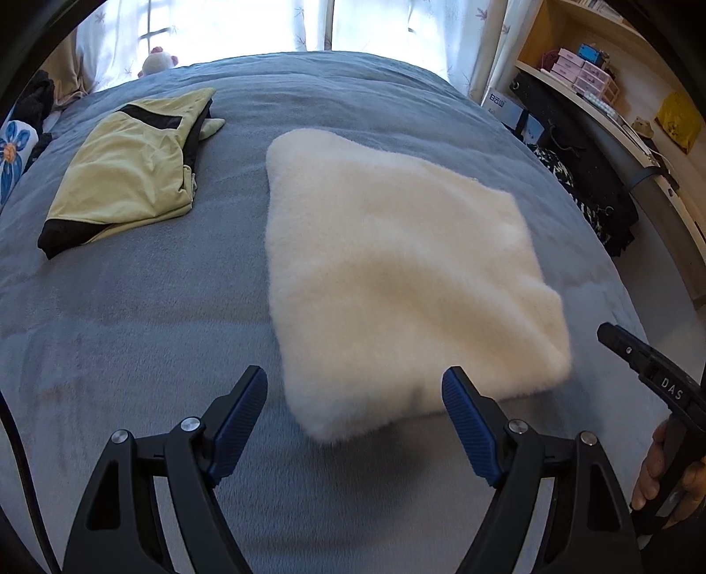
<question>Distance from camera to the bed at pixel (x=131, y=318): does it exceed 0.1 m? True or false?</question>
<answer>True</answer>
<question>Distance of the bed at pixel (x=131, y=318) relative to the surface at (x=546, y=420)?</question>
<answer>0.439 m</answer>
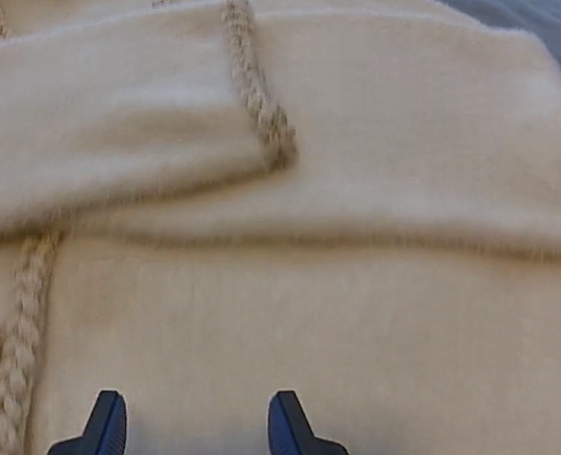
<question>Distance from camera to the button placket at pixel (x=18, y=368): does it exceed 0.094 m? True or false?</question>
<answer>True</answer>
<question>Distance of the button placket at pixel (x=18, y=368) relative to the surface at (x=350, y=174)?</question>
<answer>0.149 m</answer>
